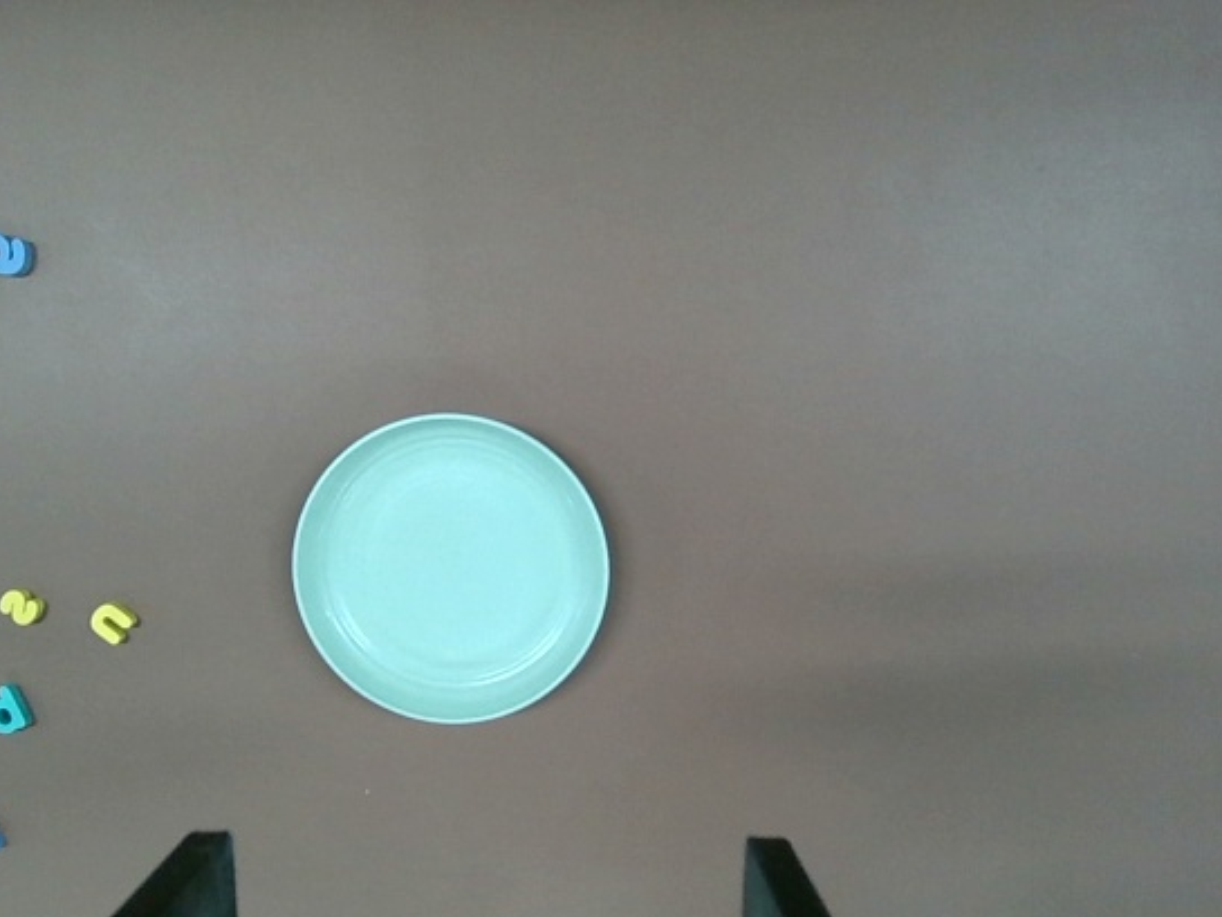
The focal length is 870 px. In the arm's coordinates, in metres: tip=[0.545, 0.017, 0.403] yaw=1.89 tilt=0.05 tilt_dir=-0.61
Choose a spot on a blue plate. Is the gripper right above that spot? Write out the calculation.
Blue plate: at (451, 550)
Spot straight below the gripper: (555, 545)
Offset right in the image ≈ -0.067 m
Offset up in the image ≈ -0.003 m
Image right, in the arm's axes = (cos(yaw), sin(yaw)) = (cos(1.89), sin(1.89)) = (-0.314, 0.949)
Image up, in the arm's axes = (-sin(yaw), cos(yaw)) = (-0.949, -0.314)
Move = offset right × image right + offset up × image up = -0.067 × (-0.314, 0.949) + (-0.003) × (-0.949, -0.314) = (0.024, -0.063) m
Goal = tip + move = (0.545, 0.017) + (0.024, -0.063) = (0.569, -0.046) m
Distance to move = √(0.024² + (-0.063)²) = 0.067 m
Lined up (within 0.02 m)? 0.067 ≥ 0.02, so no
